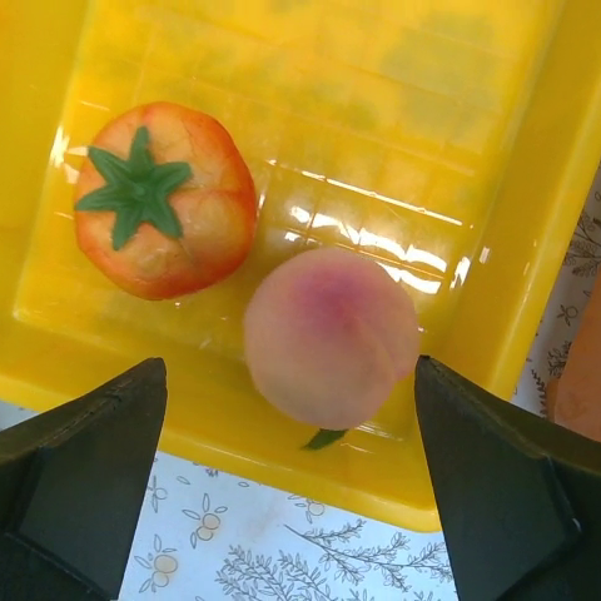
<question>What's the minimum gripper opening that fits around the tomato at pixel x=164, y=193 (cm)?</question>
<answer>I'd estimate 6.9 cm.</answer>
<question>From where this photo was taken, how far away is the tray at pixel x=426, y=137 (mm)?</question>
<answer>About 241 mm.</answer>
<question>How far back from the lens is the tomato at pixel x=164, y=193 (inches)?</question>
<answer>It's about 7.2 in away.</answer>
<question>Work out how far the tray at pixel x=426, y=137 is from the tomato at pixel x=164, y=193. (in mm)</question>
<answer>Around 134 mm.</answer>
